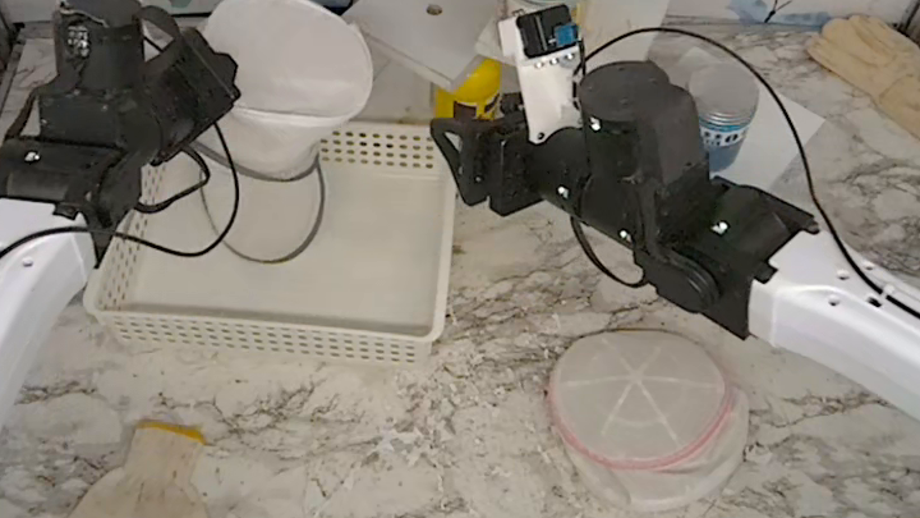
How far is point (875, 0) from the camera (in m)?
1.24
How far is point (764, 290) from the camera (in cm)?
54.5
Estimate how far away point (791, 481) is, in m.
0.88
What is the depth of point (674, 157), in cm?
58.1
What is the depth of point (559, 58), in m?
0.67
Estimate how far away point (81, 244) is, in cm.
55.4
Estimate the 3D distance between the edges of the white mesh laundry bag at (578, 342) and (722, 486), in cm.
17.8
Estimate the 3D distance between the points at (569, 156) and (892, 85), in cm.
69.6
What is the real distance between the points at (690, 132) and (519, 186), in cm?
15.3
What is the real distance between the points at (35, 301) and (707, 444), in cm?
58.5
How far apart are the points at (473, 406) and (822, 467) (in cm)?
32.4
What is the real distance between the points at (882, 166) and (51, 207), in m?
0.93
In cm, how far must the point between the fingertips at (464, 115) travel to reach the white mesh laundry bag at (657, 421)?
32.6
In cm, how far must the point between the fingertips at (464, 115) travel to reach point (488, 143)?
9.3
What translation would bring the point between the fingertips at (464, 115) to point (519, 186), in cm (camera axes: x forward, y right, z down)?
-8.2, 3.5, 5.2
